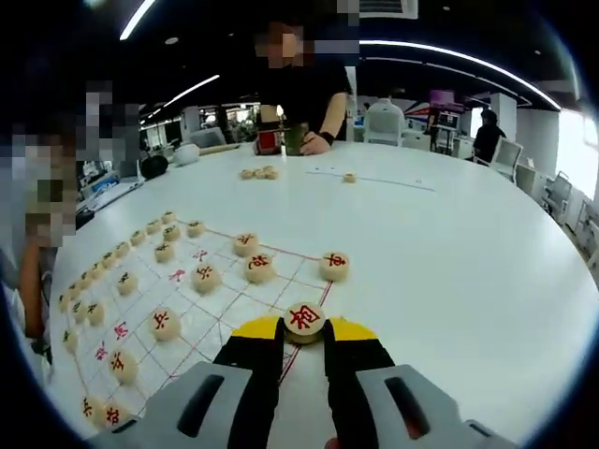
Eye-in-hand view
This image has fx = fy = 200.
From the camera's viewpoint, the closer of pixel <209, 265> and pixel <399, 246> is pixel <209, 265>.
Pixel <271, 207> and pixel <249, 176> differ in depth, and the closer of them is pixel <271, 207>.
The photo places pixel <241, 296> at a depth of 6 inches.
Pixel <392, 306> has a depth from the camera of 5 inches.
